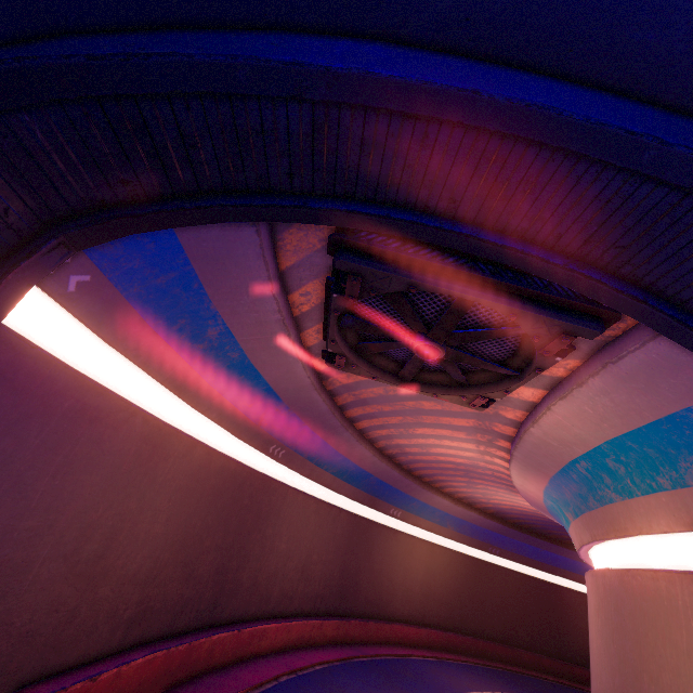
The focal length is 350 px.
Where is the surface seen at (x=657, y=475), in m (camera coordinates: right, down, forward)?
(7.73, 3.22, 8.61)

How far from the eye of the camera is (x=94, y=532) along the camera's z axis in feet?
29.3

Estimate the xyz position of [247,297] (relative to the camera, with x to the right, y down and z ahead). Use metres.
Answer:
(-2.54, -1.26, 8.87)

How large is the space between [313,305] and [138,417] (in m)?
5.73

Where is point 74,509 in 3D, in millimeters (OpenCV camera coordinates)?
(-6416, 3840, 8164)

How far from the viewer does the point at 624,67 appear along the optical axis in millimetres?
4273

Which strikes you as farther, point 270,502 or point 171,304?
point 270,502

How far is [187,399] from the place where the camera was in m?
11.0

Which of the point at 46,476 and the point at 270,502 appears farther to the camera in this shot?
the point at 270,502

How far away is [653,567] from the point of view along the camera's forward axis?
10.0m

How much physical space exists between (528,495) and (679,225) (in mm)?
17766

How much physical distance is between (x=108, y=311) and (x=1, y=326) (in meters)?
1.74

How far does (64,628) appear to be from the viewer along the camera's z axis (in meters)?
8.62

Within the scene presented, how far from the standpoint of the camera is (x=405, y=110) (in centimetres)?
455

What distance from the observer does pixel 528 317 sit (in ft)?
22.5

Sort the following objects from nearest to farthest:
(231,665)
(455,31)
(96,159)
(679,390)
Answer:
(455,31)
(96,159)
(679,390)
(231,665)

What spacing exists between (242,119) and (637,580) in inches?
584

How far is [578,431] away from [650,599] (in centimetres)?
462

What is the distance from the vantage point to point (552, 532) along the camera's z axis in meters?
34.2

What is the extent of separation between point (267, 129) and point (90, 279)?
438 centimetres

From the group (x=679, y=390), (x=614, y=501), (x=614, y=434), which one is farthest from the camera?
(x=614, y=501)

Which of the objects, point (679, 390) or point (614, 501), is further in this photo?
point (614, 501)

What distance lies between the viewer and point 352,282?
284 inches
